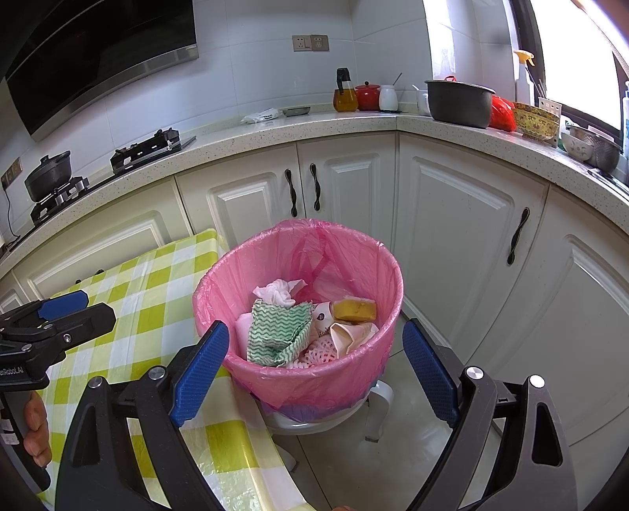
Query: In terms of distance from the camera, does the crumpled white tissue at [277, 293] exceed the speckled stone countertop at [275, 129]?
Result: no
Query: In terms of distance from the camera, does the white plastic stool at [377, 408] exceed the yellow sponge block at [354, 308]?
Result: yes
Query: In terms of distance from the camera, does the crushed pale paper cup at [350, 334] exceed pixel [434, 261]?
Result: no
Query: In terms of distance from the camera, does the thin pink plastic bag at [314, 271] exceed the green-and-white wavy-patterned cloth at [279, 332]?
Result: yes
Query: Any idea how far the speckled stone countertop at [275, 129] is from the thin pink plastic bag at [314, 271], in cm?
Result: That's roughly 31.5 cm.
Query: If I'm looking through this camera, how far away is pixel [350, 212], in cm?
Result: About 68.8 cm from the camera.
